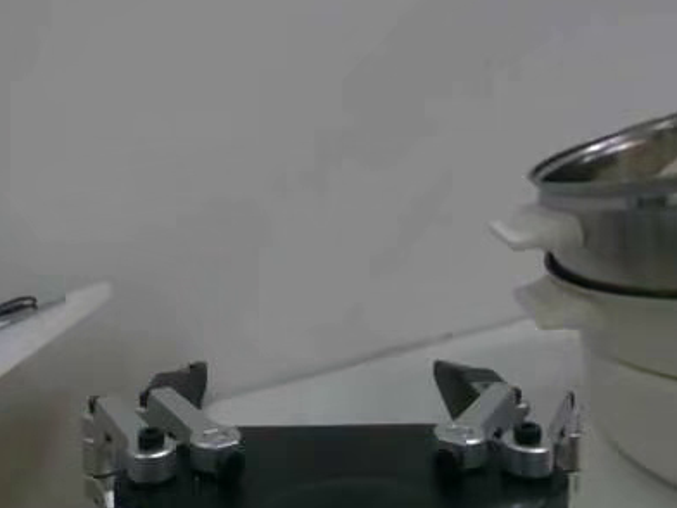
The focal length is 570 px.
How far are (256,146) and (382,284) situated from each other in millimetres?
244

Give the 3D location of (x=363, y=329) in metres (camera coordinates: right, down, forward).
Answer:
(0.031, 0.100, 0.775)

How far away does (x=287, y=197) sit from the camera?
0.74 meters

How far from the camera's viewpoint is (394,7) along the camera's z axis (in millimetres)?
692

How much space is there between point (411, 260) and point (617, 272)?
38.8 centimetres

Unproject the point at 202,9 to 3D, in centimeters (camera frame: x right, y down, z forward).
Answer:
(-17.0, -30.5, 69.3)

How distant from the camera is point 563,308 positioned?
417 millimetres

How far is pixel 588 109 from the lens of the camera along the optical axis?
71.4 centimetres

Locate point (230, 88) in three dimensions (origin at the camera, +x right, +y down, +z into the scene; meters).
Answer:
(-0.138, -0.209, 0.711)

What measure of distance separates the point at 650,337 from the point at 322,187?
443mm

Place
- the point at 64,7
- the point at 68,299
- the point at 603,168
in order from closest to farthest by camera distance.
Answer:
1. the point at 603,168
2. the point at 68,299
3. the point at 64,7

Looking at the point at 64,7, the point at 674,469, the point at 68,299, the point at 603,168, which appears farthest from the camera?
the point at 64,7

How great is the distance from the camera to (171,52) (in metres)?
0.70

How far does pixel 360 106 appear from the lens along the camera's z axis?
715 mm

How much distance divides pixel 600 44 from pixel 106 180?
64.0 centimetres

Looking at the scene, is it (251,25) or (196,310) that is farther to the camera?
(196,310)

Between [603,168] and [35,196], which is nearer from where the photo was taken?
[603,168]

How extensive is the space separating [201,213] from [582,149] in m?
0.46

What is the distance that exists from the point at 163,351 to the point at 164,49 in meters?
0.41

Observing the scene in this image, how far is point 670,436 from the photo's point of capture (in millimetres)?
389

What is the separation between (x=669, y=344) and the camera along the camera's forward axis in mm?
365

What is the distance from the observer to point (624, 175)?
517 mm
